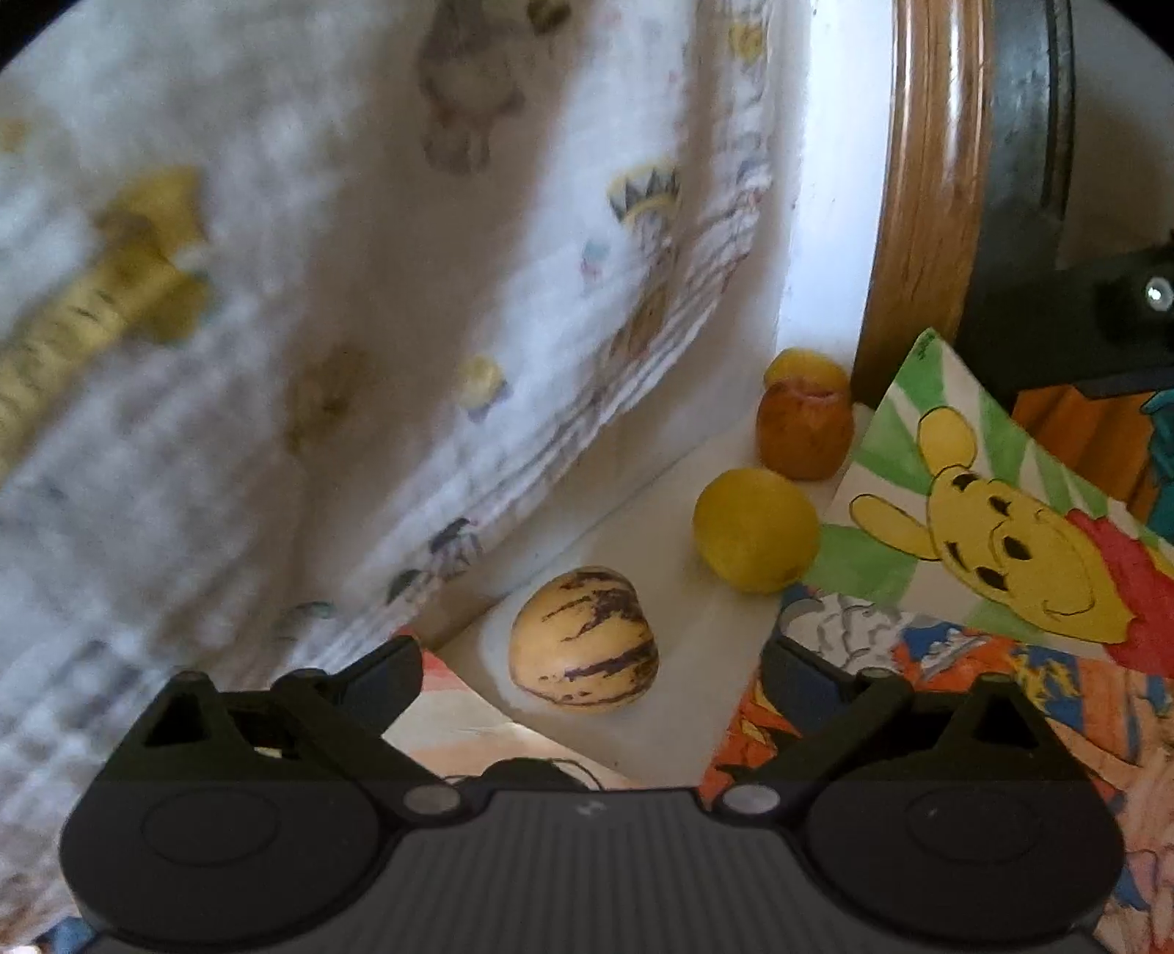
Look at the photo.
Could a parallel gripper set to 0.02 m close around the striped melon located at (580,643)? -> no
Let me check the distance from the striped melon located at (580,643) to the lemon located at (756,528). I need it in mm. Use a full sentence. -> The straight-line distance between the striped melon located at (580,643) and the lemon located at (756,528) is 99 mm.
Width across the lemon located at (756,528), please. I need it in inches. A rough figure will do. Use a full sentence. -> The lemon located at (756,528) is roughly 2 in across.
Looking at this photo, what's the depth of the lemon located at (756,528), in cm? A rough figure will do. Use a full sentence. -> The lemon located at (756,528) sits 23 cm from the camera.
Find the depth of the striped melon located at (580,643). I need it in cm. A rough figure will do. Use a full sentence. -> The striped melon located at (580,643) lies at roughly 18 cm from the camera.
